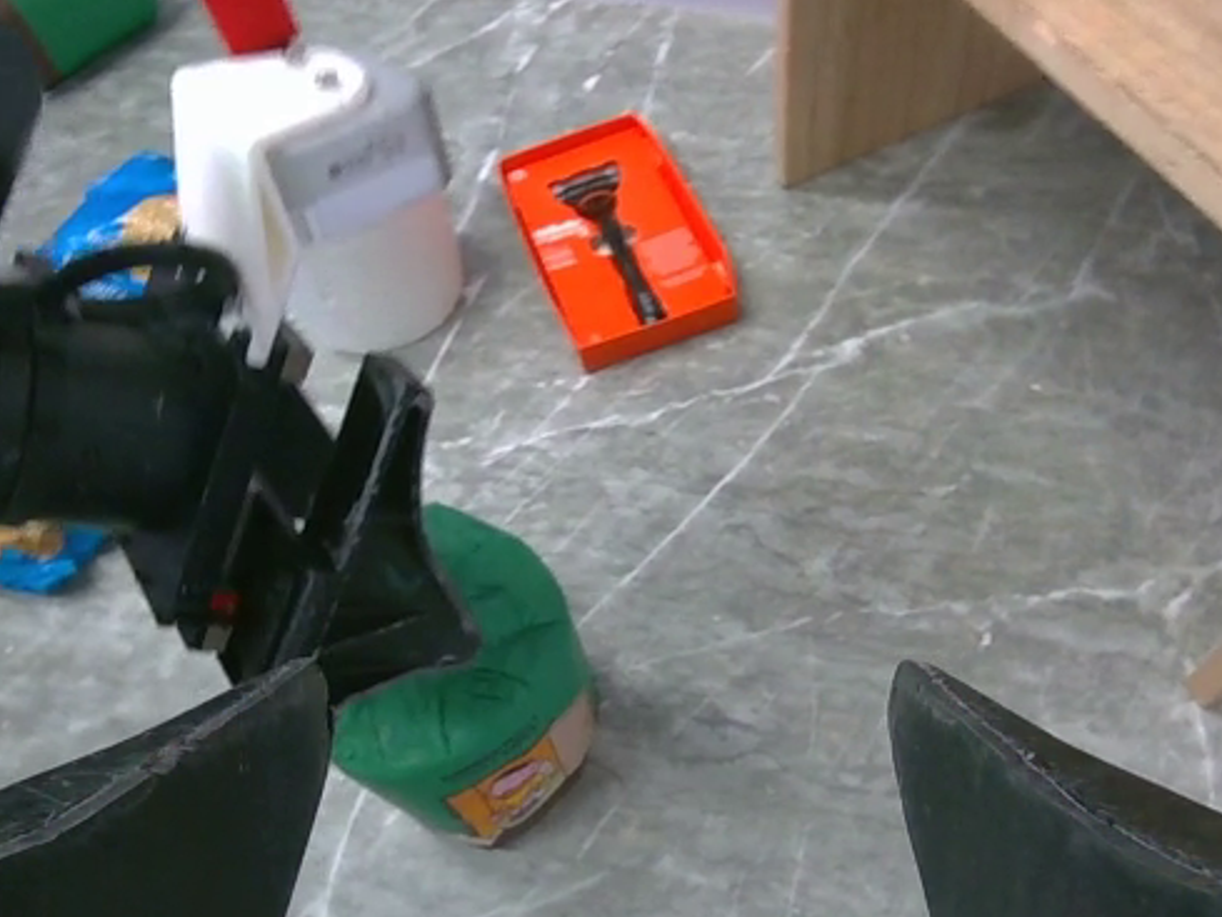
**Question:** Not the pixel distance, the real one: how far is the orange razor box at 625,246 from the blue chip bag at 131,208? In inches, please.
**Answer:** 12.2 inches

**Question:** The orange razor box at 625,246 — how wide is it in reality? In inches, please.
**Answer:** 4.1 inches

